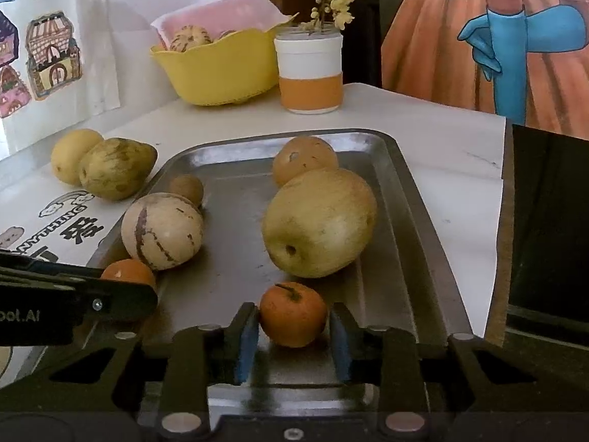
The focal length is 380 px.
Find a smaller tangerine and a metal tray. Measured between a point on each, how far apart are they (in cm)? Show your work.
Smaller tangerine: pixel (292, 313), depth: about 13.7 cm
Metal tray: pixel (412, 226), depth: about 20.7 cm
Difference across the image: about 7.4 cm
Depth difference = 20.7 - 13.7 = 7.0 cm
Straight-line distance = sqrt(difference across the image^2 + depth difference^2) = sqrt(7.4^2 + 7.0^2) = 10.2 cm
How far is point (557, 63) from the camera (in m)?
0.526
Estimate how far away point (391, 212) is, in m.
0.239
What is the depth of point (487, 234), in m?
0.223
